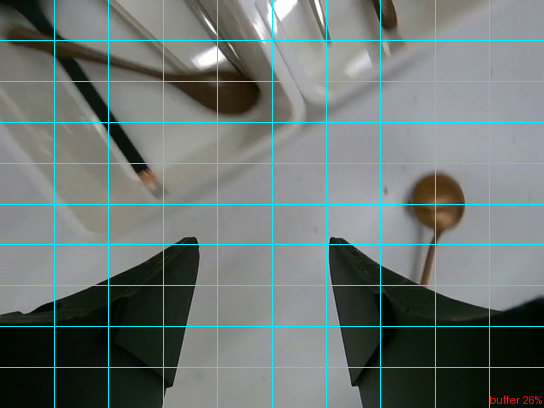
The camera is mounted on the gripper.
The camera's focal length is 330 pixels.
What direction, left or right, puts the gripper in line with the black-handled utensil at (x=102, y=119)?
Aligning the TCP with the black-handled utensil at (x=102, y=119) requires a shift to the left.
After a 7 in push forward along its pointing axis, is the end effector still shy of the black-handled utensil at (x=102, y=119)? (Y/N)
N
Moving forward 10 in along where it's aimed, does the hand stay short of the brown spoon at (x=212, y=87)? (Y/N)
N
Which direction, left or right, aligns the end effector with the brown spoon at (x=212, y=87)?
From the hand's current position, the brown spoon at (x=212, y=87) is to the left.
